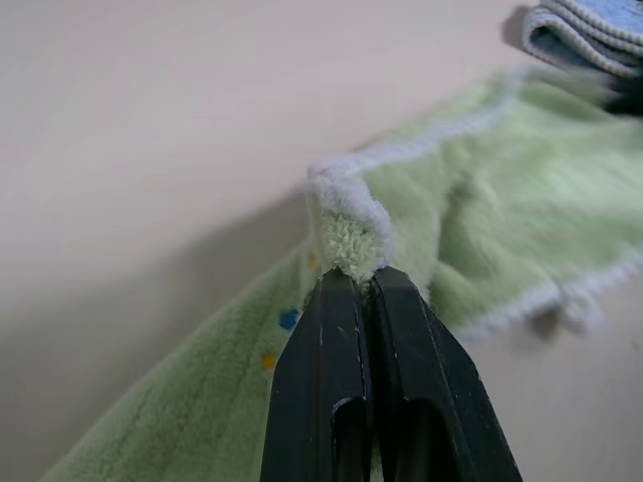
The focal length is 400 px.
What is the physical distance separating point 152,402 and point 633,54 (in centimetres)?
45.5

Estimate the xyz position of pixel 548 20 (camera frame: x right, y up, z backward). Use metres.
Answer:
(0.206, 0.203, -0.355)

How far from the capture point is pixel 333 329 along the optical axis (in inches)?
2.73

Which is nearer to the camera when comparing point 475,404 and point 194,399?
point 475,404

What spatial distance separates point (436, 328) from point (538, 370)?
12.0cm

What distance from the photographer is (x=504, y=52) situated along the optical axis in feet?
1.199

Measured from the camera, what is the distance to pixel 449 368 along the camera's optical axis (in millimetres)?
64

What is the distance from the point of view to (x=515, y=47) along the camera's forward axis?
0.379 metres

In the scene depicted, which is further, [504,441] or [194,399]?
[194,399]

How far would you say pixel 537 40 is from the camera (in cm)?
37.4

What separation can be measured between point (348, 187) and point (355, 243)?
1.7cm

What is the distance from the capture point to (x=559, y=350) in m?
0.167

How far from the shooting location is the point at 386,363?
0.065 meters

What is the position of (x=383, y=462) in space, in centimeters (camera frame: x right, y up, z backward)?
(1.0, -3.7, -6.6)

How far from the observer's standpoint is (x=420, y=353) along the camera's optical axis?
64mm

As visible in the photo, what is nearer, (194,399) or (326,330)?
(326,330)

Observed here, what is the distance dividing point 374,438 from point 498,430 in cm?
2.0

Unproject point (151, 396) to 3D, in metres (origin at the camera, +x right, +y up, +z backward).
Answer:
(-0.047, -0.042, -0.109)

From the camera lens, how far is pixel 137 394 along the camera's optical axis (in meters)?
0.107

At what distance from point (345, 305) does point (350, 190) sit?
3.6cm
